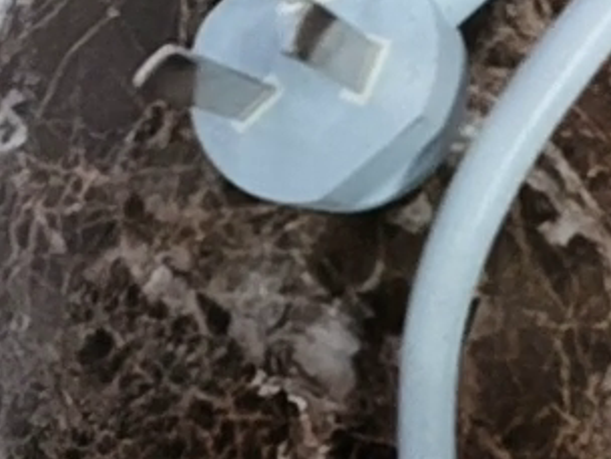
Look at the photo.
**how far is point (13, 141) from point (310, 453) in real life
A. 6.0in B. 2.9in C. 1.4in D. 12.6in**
B

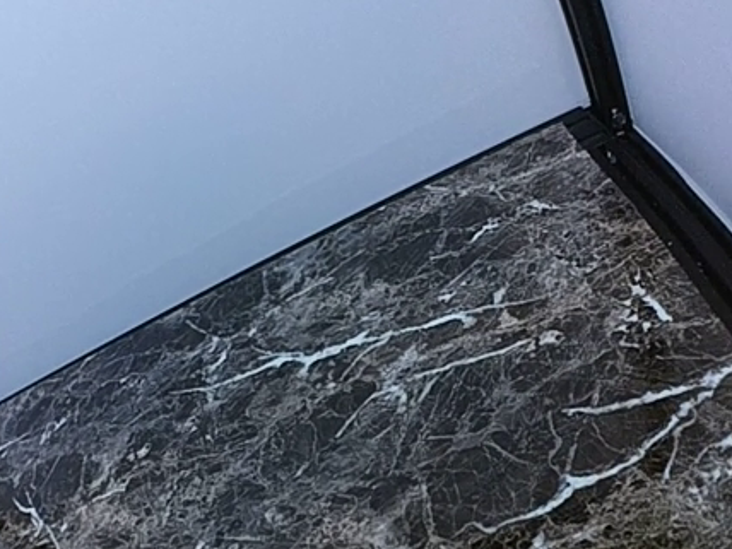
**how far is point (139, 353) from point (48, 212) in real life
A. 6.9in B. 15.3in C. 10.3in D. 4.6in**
A

